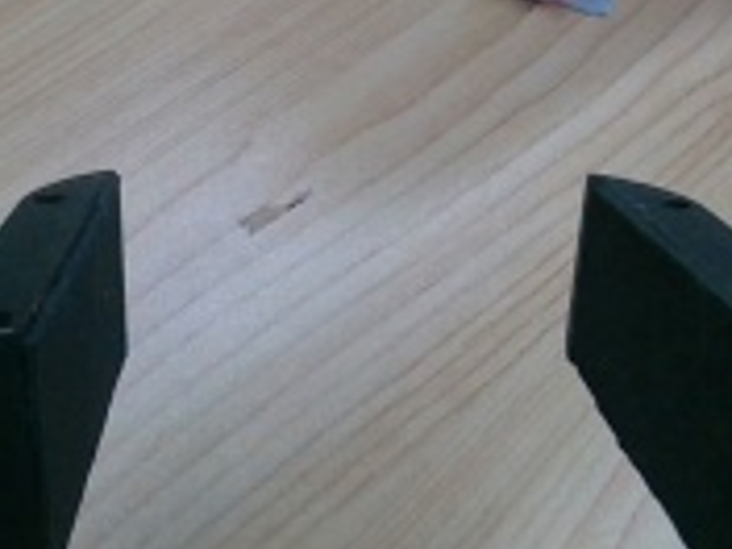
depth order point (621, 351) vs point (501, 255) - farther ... point (501, 255)
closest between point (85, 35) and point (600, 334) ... point (600, 334)
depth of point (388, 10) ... 252 millimeters
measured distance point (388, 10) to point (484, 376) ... 108 millimeters
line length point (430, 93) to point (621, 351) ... 155 millimeters
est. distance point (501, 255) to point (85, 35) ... 123 millimeters
